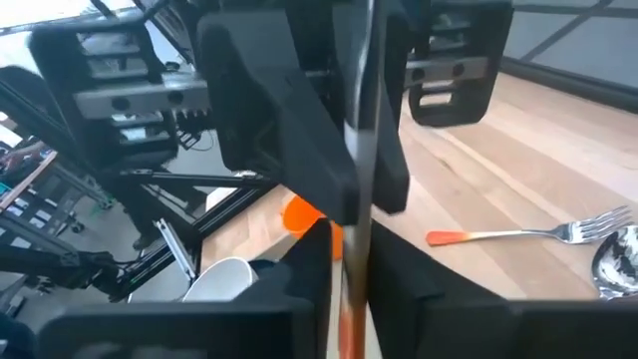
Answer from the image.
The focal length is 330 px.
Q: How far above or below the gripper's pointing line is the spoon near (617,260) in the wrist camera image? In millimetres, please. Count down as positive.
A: +111
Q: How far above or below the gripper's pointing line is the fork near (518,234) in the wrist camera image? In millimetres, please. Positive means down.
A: +133
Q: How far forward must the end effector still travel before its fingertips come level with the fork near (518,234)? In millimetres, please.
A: 225
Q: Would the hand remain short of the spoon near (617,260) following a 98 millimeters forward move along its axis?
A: Yep.
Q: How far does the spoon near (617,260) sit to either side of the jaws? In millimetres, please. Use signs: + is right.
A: +252
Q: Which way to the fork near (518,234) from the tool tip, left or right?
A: right
